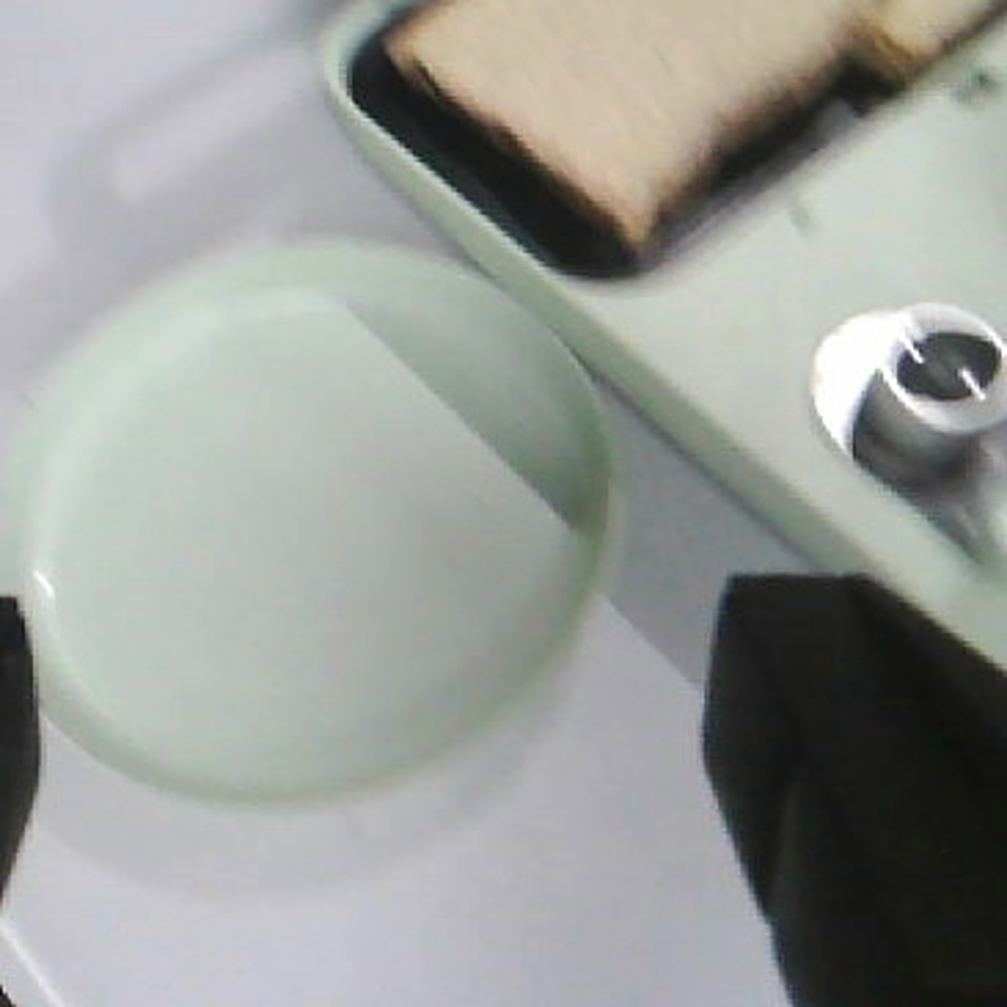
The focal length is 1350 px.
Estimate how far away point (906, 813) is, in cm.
8.1
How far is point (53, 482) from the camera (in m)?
0.417
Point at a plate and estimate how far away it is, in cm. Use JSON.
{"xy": [312, 510], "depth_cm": 40.2}
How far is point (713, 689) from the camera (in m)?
0.108
